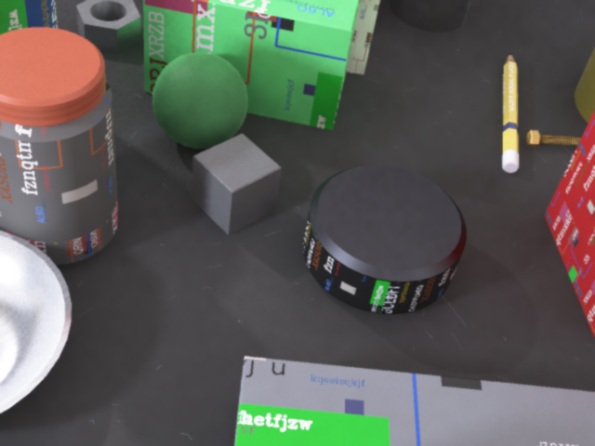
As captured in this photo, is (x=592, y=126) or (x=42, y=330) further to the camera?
(x=592, y=126)

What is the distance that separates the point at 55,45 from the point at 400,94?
0.26 m

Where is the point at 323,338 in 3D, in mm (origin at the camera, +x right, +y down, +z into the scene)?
(13, 59, 424)

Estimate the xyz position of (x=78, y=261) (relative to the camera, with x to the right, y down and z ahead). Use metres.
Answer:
(-0.115, 0.020, 0.440)

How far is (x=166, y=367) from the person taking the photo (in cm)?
40.2

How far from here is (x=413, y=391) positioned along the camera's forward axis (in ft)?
1.19

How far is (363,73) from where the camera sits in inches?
22.92

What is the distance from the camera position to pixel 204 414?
0.39m

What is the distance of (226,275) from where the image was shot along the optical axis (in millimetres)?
445

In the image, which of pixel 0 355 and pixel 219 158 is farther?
pixel 219 158

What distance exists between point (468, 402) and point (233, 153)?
0.19 metres

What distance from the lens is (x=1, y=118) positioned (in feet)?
1.19

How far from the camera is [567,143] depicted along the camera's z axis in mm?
551

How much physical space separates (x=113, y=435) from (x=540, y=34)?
45.4cm

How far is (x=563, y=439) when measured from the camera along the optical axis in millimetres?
356

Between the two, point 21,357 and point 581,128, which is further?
point 581,128

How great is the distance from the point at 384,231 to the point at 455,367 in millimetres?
78
